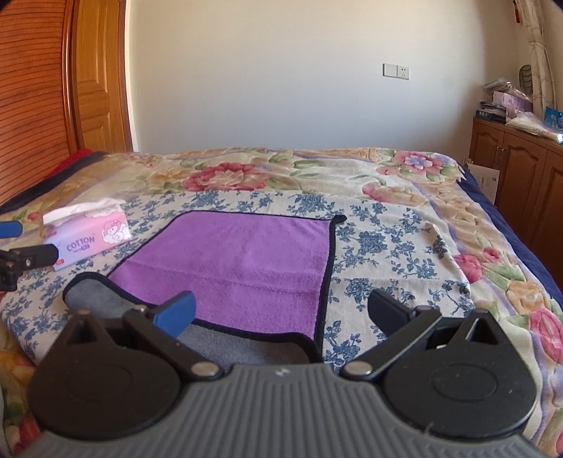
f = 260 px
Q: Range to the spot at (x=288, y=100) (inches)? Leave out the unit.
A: 55.7
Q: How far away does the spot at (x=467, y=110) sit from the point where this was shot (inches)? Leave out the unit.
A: 46.9
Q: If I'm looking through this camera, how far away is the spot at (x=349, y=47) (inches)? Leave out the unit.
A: 46.7
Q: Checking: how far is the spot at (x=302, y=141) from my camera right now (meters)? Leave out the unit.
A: 1.528
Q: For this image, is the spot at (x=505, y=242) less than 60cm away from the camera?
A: Yes
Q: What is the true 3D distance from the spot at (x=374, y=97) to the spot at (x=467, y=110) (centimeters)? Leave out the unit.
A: 63.4
